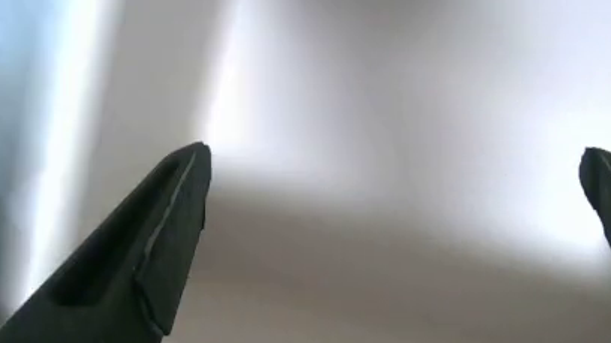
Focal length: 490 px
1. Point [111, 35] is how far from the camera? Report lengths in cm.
Approximately 24.6 cm.
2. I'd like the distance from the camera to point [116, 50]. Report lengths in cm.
Roughly 25.1 cm from the viewpoint.
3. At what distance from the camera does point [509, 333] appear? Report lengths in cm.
Looks like 34.7 cm.
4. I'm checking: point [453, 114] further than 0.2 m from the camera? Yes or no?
yes
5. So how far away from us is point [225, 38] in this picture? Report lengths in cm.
Close to 36.0 cm.
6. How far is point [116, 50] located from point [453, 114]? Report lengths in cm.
approx 21.8 cm
